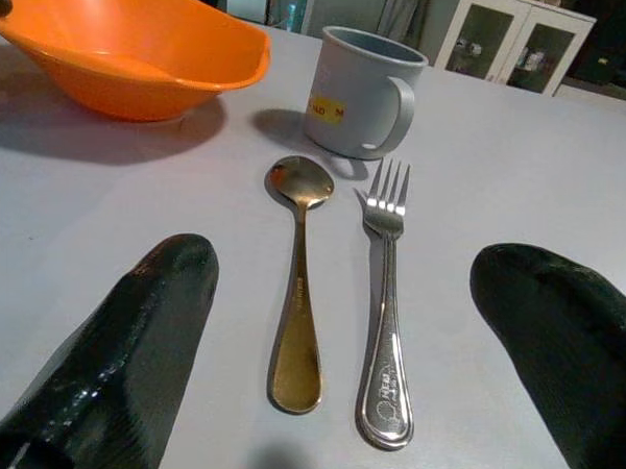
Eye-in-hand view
Looking through the camera, the spoon at (297,293) is about 19 centimetres away.
Looking through the camera, the spot at pixel (174,217) is about 21 centimetres away.
Looking through the camera, the spot at pixel (405,400) is about 15 centimetres away.
Looking through the camera, the spot at pixel (104,235) is about 19 centimetres away.
